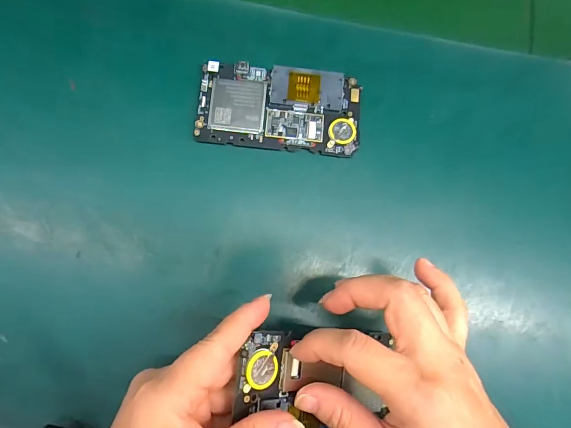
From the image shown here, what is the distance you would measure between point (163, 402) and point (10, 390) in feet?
0.47

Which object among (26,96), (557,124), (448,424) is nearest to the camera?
(448,424)

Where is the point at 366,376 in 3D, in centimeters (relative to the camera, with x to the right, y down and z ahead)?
(3.7, 7.6, 18.0)

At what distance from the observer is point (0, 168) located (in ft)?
0.87

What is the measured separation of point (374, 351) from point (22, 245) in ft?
0.81

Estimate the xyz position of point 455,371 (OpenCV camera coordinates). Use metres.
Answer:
(0.079, 0.074, 0.185)

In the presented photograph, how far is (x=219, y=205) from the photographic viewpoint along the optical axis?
281 mm

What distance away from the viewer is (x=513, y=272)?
29.8 cm

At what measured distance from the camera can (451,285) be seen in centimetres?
23.2

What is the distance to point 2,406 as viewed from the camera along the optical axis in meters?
0.22

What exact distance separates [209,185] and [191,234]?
0.04 meters

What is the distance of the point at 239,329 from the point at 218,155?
0.466 feet

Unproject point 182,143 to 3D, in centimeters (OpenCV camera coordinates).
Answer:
(-7.9, -5.4, 28.2)

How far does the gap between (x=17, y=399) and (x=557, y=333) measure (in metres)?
0.38

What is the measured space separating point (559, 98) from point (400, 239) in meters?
0.17

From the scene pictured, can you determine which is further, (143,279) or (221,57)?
(221,57)

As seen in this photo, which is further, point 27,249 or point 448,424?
point 27,249

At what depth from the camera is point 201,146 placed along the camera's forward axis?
0.28m

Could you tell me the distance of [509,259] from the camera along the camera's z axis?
29.8 cm

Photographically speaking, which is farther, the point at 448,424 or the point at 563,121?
the point at 563,121

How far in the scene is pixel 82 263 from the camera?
0.849 ft

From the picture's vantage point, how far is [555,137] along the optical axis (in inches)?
12.57

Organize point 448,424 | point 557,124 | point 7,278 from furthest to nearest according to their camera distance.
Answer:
point 557,124 → point 7,278 → point 448,424
